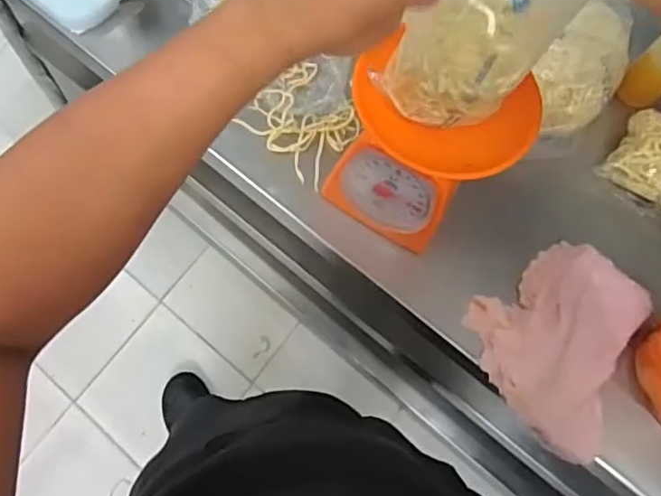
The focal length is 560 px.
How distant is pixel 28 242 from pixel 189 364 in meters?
1.225

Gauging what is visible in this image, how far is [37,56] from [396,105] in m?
0.945

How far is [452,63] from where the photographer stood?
414 millimetres

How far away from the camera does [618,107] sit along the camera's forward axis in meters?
0.700

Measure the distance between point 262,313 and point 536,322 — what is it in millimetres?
927

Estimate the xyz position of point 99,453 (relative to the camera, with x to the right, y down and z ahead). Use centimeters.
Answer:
(-53.7, 46.7, 131.7)

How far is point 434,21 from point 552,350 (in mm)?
334

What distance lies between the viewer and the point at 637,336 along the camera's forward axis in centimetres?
62.1

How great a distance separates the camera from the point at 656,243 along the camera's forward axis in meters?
0.692

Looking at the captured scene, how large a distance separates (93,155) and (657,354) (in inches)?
21.39

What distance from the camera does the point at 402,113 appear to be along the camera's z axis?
48.1 cm

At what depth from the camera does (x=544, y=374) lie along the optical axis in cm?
57.8

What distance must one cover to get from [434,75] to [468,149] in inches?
3.40

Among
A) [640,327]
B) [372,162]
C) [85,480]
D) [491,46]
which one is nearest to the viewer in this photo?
[491,46]

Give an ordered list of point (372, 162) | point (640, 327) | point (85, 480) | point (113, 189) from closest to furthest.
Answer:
point (113, 189), point (372, 162), point (640, 327), point (85, 480)

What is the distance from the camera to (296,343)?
1426 mm

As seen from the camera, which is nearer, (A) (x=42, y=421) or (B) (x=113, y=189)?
(B) (x=113, y=189)

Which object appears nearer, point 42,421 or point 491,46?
point 491,46

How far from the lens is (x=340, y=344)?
1377mm

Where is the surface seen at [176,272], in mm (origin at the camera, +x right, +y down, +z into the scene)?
(-405, 58, 1448)

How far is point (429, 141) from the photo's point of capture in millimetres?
484

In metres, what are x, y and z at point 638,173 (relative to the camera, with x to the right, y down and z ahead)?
(0.323, -0.085, 0.646)

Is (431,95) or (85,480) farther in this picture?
(85,480)
